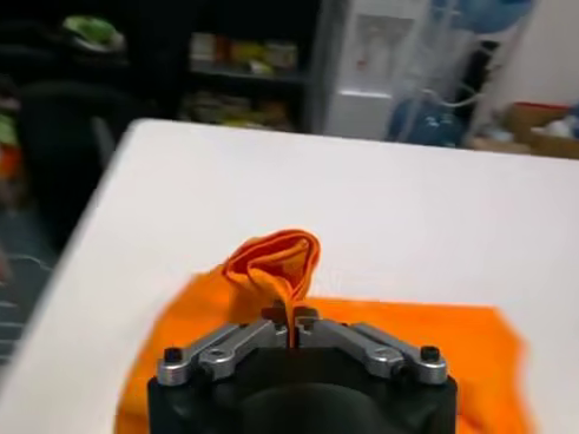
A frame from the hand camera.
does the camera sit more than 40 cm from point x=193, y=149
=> Yes.
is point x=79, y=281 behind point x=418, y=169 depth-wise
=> No.
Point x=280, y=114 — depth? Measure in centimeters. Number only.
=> 202.9
